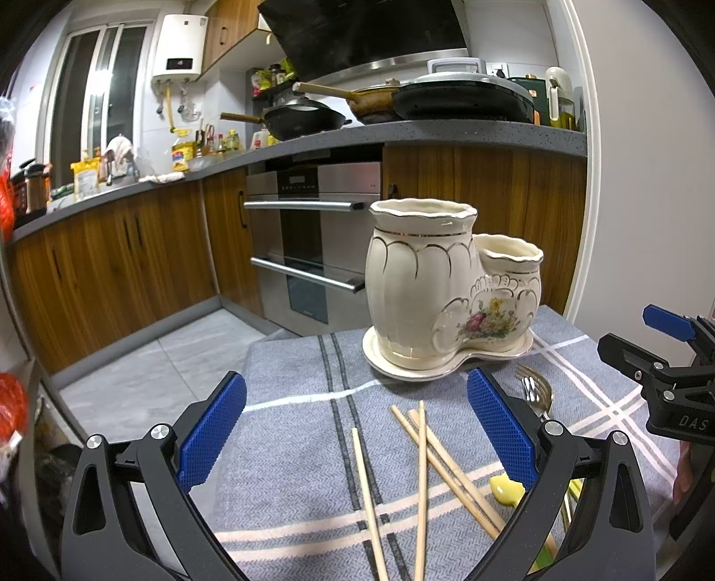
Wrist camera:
### What's the 3D distance point (560,137) to point (318,405)? I need it in inches. Roughly is fine. Digits only.
21

### how far away is point (481,461) from the camera in this shot
I need it in inches. Roughly is fine. Digits only.
6

### Of point (560,137) and point (401,408), which one is farther from the camera?
point (560,137)

### What depth would a depth sensor at the camera report for point (318,405)? I need it in inches. Roughly is fine. Digits only.
9

